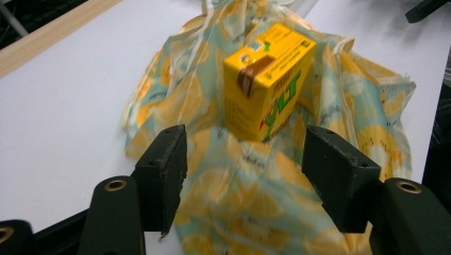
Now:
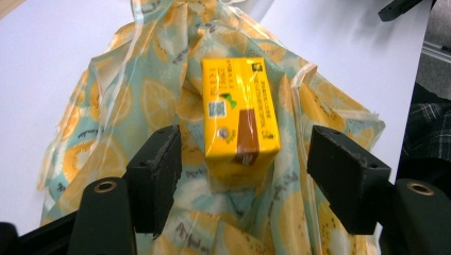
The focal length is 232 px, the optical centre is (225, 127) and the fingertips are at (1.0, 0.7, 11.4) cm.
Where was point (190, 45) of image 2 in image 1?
[246, 31]
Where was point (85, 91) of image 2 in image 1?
[156, 66]
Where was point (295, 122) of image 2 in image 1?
[336, 76]
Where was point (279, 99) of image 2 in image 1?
[322, 60]
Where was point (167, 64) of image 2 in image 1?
[228, 42]
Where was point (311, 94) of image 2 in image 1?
[350, 57]
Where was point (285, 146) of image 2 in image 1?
[329, 88]
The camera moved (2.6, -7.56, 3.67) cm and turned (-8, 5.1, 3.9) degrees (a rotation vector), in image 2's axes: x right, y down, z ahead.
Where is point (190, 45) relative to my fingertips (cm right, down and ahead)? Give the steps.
Same point in image 1: (246, 31)
Lens distortion: small
Corrected for the turn = (246, 31) rotated by (8, -5.1, -3.9) degrees = (218, -10)
Shift in y = -10 - 45 = -55 px
Pixels from centre = -10 - 127 = -137 px
Depth = (focal length × move down - pixels from centre × move ahead) / shift = (232 × (-7.56) - (-137) × 3.67) / (-55) = (-1753.92 - (-502.79)) / (-55) = -1251.13 / (-55) = 22.7 cm
Right of the camera = (x - centre x) × depth / focal length = (190 - 225) × 22.7 / 232 = -3.4 cm
Down from the camera = (y - centre y) × depth / focal length = (45 - 127) × 22.7 / 232 = -8.0 cm
From the fingertips = (right, down, depth) - fingertips = (-3.4, -8.0, 22.7) - (1.0, 0.7, 11.4) = (-4.4, -8.7, 11.3) cm
Between the fingers? no
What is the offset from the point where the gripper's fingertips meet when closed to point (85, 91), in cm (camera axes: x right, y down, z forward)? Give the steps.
Same point in image 1: (156, 66)
Lens distortion: small
Corrected for the turn = (156, 66) rotated by (8, -5.1, -3.9) degrees = (123, 33)
Shift in y = 33 - 91 = -58 px
Pixels from centre = 33 - 127 = -94 px
Depth = (focal length × move down - pixels from centre × move ahead) / shift = (232 × (-7.56) - (-94) × 3.67) / (-58) = (-1753.92 - (-344.98)) / (-58) = -1408.94 / (-58) = 24.3 cm
Right of the camera ≈ -14.8 cm
Down from the camera ≈ -3.8 cm
From the fingertips = (right, down, depth) - fingertips = (-14.8, -3.8, 24.3) - (1.0, 0.7, 11.4) = (-15.8, -4.5, 12.9) cm
Between the fingers? no
